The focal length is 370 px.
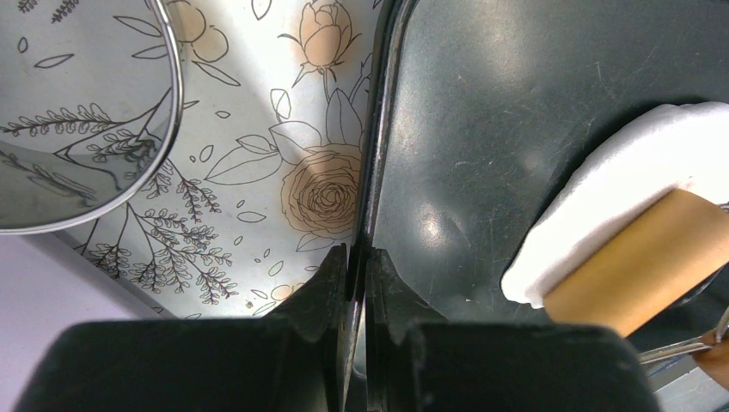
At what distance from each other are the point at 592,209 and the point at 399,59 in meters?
0.125

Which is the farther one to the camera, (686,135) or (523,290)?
(523,290)

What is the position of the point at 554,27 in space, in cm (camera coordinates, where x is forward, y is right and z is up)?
(12.8, 6.6, 6.4)

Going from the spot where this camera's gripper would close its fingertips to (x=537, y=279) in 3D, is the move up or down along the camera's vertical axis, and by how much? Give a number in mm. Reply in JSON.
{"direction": "down", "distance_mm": 19}

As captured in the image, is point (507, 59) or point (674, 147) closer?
point (507, 59)

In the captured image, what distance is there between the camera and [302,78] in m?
0.115

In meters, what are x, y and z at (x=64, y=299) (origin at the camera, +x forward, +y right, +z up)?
(0.124, -0.103, -0.031)

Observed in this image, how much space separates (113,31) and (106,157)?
0.119 ft

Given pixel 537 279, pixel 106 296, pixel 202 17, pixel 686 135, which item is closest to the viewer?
pixel 202 17

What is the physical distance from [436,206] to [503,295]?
0.085 m

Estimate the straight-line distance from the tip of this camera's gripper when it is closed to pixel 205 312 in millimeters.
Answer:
70

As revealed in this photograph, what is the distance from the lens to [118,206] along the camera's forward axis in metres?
0.118

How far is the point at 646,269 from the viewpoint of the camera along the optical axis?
18.0cm

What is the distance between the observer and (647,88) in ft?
0.507

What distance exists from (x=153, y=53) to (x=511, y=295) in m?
0.197

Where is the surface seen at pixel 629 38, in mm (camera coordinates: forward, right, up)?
(139, 100, 66)

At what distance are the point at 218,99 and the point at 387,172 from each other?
0.207 feet

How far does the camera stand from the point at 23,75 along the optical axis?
0.304 ft

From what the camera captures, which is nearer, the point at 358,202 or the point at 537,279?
the point at 358,202

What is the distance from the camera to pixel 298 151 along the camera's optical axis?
0.127 metres

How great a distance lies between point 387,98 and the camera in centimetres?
12.4

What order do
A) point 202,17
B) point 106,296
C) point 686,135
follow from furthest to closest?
point 686,135, point 106,296, point 202,17

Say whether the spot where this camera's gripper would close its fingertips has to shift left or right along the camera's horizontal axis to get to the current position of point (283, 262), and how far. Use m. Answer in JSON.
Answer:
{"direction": "left", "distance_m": 0.032}

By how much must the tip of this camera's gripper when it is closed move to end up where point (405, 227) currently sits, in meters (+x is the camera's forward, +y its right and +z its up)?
(0.009, 0.019, 0.011)

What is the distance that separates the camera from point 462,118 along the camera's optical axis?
0.138m

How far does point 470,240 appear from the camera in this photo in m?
0.174

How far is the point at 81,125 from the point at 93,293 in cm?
6.0
